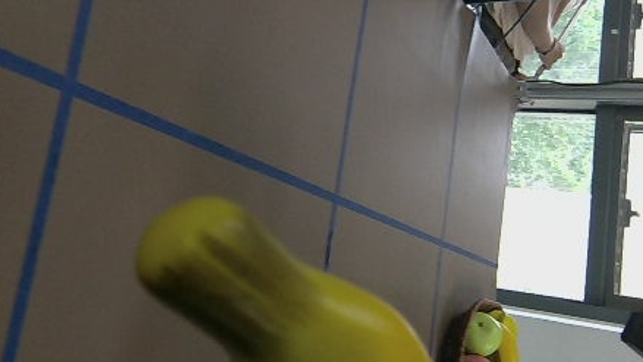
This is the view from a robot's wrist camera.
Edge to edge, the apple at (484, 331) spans 6.3 centimetres.
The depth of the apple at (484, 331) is 113.4 centimetres.
